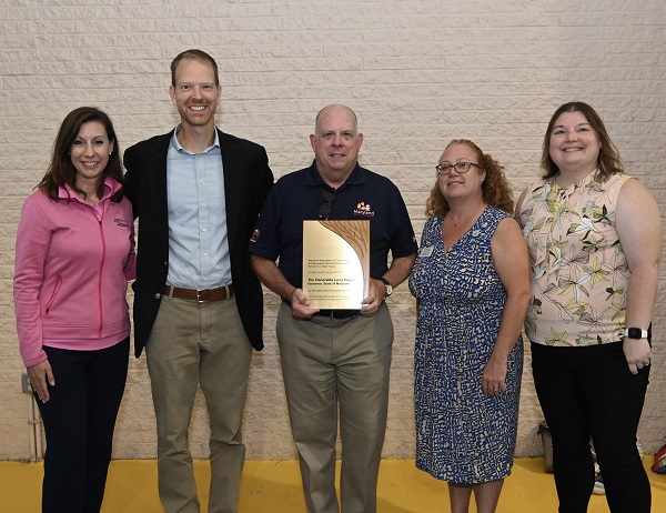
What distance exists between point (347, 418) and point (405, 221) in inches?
32.3

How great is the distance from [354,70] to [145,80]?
1128 millimetres

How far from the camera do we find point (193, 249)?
2633 mm

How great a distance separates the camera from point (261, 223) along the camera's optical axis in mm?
2682

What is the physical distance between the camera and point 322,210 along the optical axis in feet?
8.63

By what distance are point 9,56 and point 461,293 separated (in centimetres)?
277

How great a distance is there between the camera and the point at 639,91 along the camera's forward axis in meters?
3.71

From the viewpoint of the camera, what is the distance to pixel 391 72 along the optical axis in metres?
3.69

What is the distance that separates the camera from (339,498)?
11.3 ft

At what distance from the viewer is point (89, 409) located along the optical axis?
98.2 inches

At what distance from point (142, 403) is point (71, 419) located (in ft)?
5.09

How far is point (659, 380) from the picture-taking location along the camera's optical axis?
12.8 feet

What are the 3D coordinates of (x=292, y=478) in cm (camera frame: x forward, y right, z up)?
(371, -22, -120)

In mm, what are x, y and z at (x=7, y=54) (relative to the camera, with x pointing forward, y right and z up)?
(3656, -1739, 1075)

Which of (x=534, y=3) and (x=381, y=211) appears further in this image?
(x=534, y=3)

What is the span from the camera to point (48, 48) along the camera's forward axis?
3.66 meters

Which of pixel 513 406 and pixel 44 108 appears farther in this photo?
pixel 44 108

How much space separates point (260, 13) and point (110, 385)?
7.04 feet

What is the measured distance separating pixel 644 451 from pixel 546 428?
0.68 meters

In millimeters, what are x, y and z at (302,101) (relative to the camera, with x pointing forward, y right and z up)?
(3723, -166, 842)
